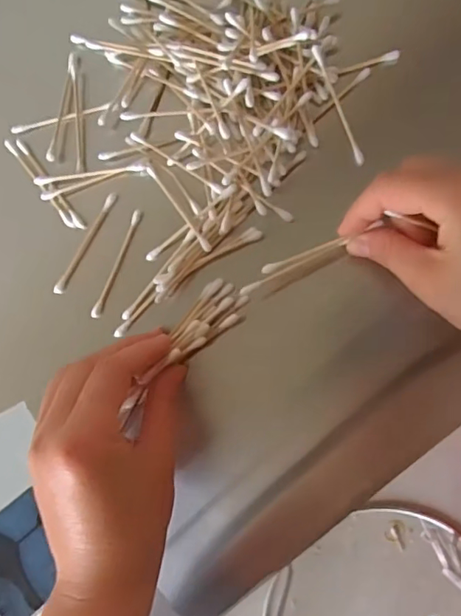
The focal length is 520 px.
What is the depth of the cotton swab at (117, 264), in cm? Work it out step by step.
Opposite edges: (140, 210), (94, 319)
True size ≈ 7.4 cm
Size in pixels = sqrt((140 - 94)^2 + (319 - 210)^2) = 118 px
Depth = focal length * true size / size in pixels = 520 * 7.4 / 118 = 32.6 cm
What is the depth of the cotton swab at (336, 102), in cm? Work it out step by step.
Opposite edges: (314, 45), (361, 165)
True size ≈ 7.8 cm
Size in pixels = sqrt((361 - 314)^2 + (165 - 45)^2) = 129 px
Depth = focal length * true size / size in pixels = 520 * 7.8 / 129 = 31.4 cm
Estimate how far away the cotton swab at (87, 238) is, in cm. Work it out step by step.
Opposite edges: (115, 193), (56, 294)
True size ≈ 7.4 cm
Size in pixels = sqrt((115 - 56)^2 + (294 - 193)^2) = 117 px
Depth = focal length * true size / size in pixels = 520 * 7.4 / 117 = 32.9 cm
